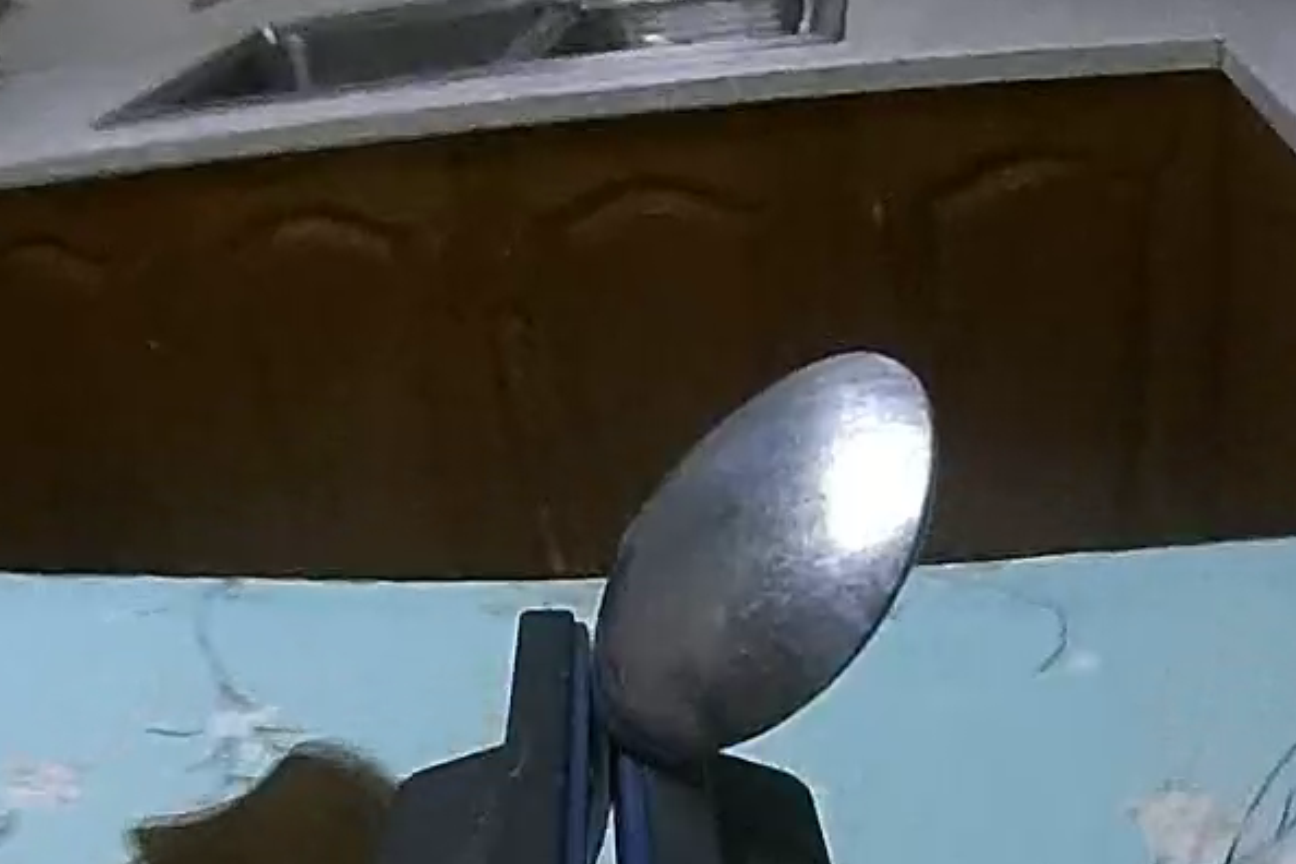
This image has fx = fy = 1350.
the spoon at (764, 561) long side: 3.7 centimetres
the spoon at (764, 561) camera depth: 10.0 centimetres
